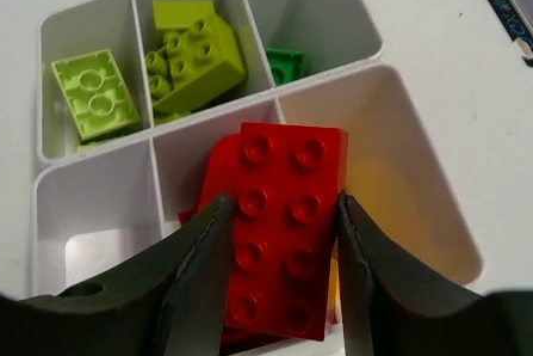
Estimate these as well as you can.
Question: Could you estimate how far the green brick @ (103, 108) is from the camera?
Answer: 25.7 centimetres

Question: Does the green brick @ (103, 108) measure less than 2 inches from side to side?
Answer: yes

